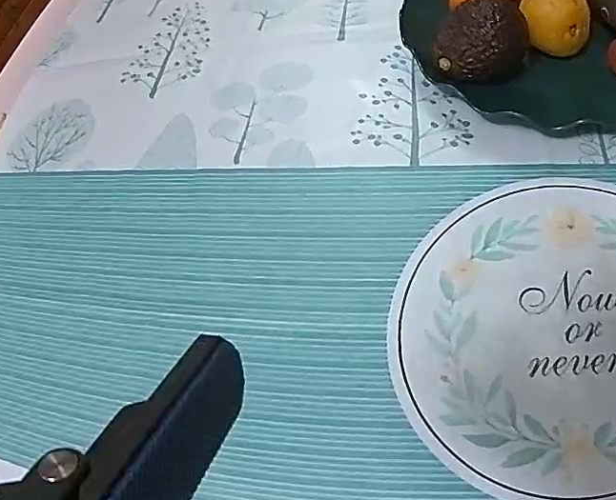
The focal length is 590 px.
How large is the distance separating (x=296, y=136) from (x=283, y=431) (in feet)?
0.682

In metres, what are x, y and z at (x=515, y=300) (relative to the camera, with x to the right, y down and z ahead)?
(0.116, 0.030, 0.316)

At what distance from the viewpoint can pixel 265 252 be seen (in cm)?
37.3

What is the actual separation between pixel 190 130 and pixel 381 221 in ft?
0.586

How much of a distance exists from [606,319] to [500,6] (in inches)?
8.69

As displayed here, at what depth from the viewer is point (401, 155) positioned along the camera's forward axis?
387 mm

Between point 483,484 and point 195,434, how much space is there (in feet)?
0.710

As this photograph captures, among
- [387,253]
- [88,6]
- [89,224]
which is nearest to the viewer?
[387,253]

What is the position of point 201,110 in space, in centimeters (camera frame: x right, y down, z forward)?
(-8.8, -10.7, 45.5)

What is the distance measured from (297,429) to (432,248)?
134mm

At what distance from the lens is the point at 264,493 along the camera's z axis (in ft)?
0.977

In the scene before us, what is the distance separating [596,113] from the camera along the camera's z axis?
359mm

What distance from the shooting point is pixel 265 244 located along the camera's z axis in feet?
1.236

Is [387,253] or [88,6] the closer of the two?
[387,253]

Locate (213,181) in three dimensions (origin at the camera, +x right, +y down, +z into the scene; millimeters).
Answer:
(-69, -47, 414)

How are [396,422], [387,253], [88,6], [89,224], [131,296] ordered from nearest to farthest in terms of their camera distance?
[396,422] → [387,253] → [131,296] → [89,224] → [88,6]

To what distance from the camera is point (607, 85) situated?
37.1 centimetres

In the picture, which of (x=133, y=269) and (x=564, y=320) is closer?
(x=564, y=320)

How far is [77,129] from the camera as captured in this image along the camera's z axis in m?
0.484

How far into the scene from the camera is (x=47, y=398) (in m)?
0.359

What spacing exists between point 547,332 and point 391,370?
0.291 ft

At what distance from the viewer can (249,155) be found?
418 mm

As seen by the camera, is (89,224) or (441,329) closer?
(441,329)
